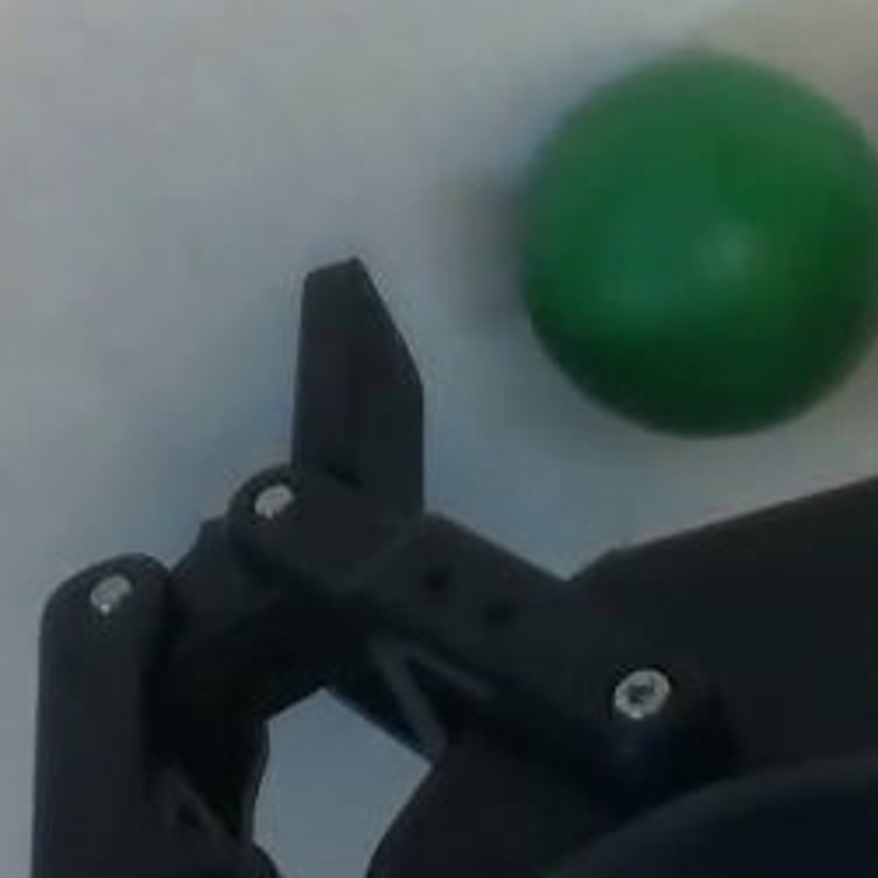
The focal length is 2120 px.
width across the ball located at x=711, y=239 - 43 mm
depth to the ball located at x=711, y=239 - 225 mm
